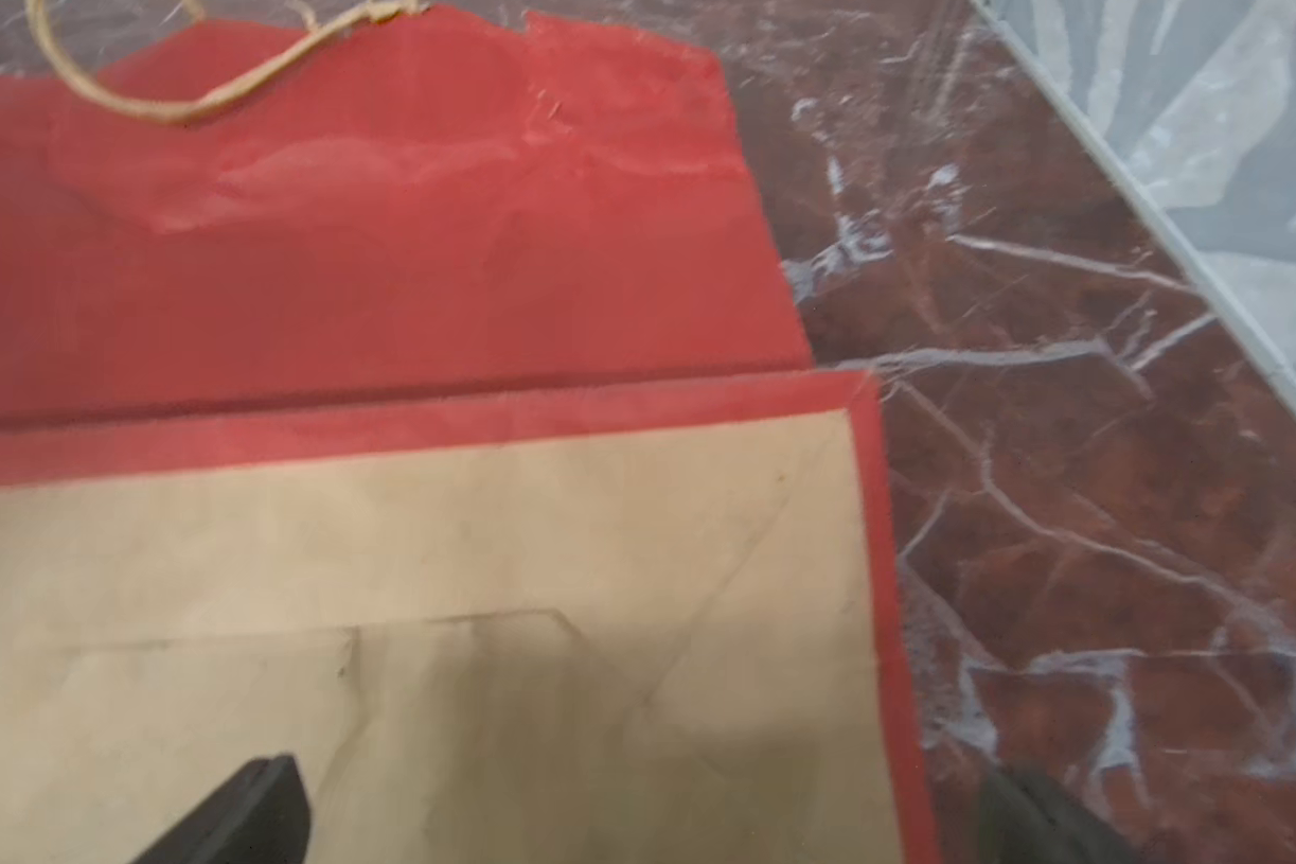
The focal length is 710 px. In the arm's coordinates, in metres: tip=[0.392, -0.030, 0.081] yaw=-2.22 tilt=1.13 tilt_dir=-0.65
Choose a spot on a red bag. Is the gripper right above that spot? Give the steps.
Red bag: at (469, 210)
Where the gripper would land: (637, 841)
Offset right in the picture: about -0.054 m
Offset up in the picture: about 0.159 m
Picture right, in the arm's axes = (cos(yaw), sin(yaw)) = (cos(-2.22), sin(-2.22)) = (-0.605, -0.797)
Picture up, in the arm's axes = (-sin(yaw), cos(yaw)) = (0.797, -0.605)
Move = offset right * picture right + offset up * picture up = -0.054 * (-0.605, -0.797) + 0.159 * (0.797, -0.605) = (0.159, -0.053) m
New position = tip + move = (0.392, -0.030) + (0.159, -0.053) = (0.551, -0.083) m
Length of the move = sqrt(0.159^2 + (-0.053)^2) = 0.168 m
Lined up (within 0.02 m)? 0.168 >= 0.02, so no
